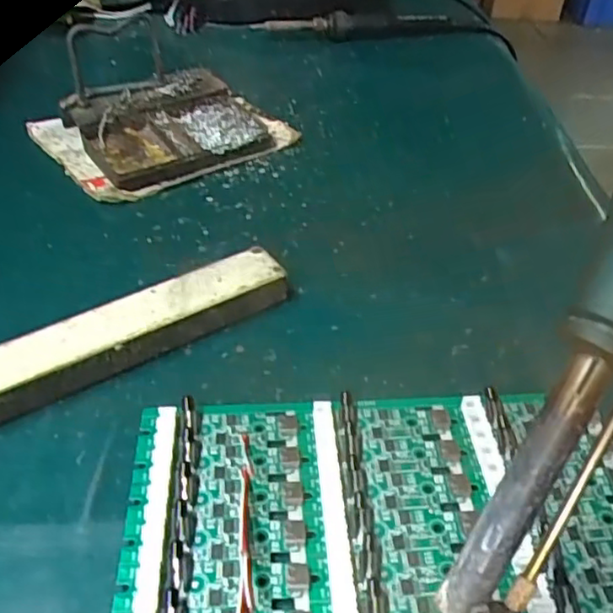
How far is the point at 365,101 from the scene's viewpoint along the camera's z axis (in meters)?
0.503

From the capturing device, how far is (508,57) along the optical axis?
0.599m

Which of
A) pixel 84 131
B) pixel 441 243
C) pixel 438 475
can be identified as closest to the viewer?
pixel 438 475

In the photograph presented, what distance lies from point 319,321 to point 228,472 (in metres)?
0.099

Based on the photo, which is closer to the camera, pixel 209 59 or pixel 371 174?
pixel 371 174

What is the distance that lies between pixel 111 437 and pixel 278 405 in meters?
0.069

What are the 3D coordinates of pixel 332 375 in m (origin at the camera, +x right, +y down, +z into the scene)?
(0.012, 0.031, 0.296)

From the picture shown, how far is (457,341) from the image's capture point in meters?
0.313

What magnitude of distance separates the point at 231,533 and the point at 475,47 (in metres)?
0.515

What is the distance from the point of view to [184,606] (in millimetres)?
210

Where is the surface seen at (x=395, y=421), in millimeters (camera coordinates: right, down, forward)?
(37, 48, 271)

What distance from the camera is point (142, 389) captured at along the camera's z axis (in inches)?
11.20

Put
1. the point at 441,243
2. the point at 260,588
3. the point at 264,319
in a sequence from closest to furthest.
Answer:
1. the point at 260,588
2. the point at 264,319
3. the point at 441,243

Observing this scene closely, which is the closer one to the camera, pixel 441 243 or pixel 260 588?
pixel 260 588

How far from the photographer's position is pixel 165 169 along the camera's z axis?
400 mm

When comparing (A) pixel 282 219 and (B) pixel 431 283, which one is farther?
(A) pixel 282 219

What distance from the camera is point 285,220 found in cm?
38.5

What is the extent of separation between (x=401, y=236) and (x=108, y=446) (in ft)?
0.661

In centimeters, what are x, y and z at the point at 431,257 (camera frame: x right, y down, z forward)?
(6.9, -2.7, 35.9)

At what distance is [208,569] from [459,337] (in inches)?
6.31

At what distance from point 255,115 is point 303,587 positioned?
13.19 inches

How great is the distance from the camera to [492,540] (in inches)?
7.08

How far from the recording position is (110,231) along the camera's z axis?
0.374m
